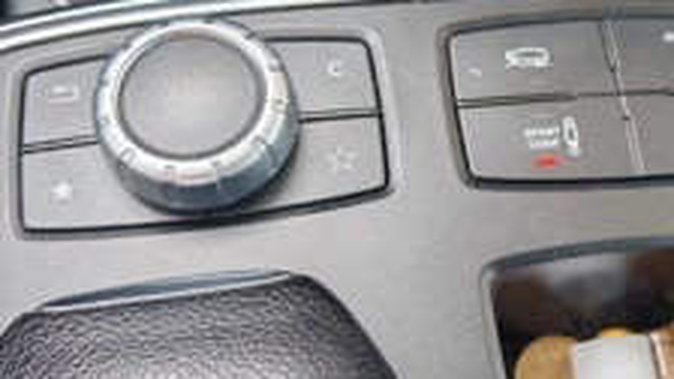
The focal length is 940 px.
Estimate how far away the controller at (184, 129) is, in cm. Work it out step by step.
Edges: (94, 115), (298, 115)
True span ~ 4.7 cm
Apparent span = 298 - 94 = 204 px
Depth = focal length * true span / apparent span = 940 * 4.7 / 204 = 21.7 cm
